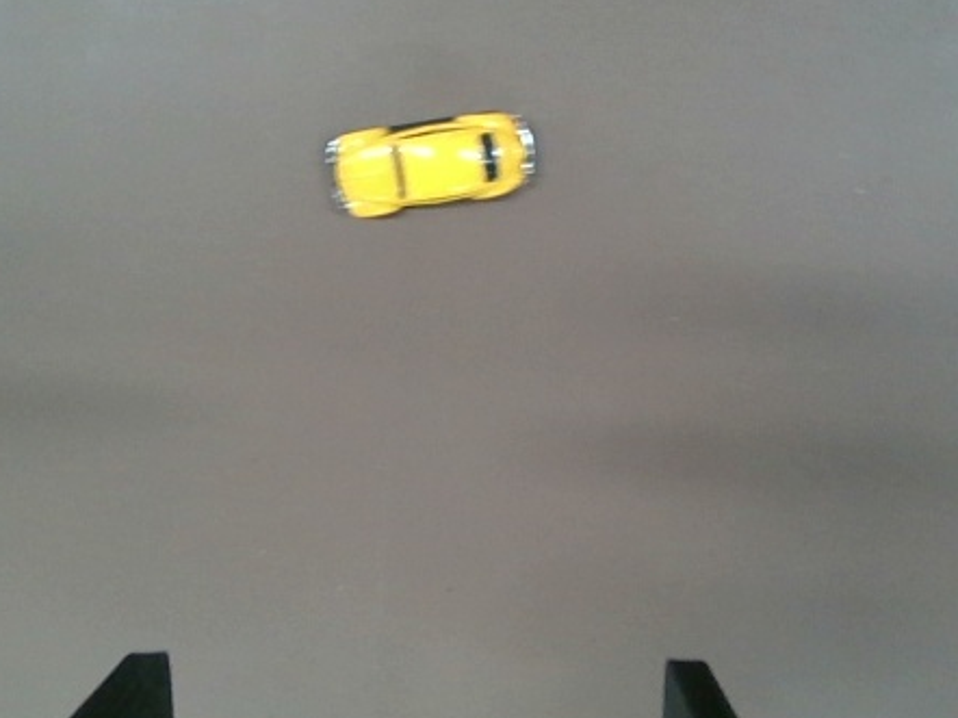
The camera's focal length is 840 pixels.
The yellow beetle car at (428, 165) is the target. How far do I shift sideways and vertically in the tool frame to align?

Left by 0.6 inches, then up by 5.4 inches.

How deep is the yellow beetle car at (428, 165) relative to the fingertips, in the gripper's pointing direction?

Approx. 12.0 inches.

